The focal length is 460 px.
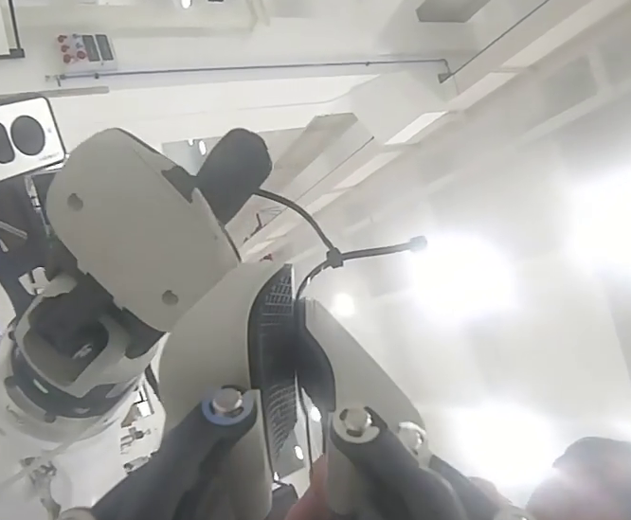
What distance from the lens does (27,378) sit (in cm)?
21.1

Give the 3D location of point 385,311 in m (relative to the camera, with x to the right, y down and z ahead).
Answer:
(1.253, 0.921, 8.160)

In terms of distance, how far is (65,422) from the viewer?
221mm

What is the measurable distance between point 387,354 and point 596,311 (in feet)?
11.179

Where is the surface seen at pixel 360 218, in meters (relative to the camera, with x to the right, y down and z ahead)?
(0.832, -0.760, 8.567)

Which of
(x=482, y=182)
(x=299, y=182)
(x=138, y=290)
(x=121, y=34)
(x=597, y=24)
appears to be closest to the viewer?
(x=138, y=290)

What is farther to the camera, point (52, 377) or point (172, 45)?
point (172, 45)

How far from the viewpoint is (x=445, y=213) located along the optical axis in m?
7.391

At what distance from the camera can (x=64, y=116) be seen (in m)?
4.553

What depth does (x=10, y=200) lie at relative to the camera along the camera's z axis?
22.4cm

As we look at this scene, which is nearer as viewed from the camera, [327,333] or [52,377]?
[327,333]

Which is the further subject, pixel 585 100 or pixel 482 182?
pixel 482 182

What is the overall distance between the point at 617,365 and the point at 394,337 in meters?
3.384

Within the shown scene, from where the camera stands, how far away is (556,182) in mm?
6406

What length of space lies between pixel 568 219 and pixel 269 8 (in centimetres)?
482.6

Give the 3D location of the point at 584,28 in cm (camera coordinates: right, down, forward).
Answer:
(330.2, -284.1, 579.1)

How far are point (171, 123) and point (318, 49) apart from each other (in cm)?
197.9

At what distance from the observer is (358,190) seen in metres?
8.451

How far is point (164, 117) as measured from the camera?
528.9 centimetres

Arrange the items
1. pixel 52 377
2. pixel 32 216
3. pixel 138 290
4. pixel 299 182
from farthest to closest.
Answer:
pixel 299 182 > pixel 32 216 > pixel 52 377 > pixel 138 290

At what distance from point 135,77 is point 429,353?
5.864 meters

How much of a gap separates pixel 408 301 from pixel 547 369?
2.394 metres

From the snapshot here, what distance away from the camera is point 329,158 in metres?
8.183
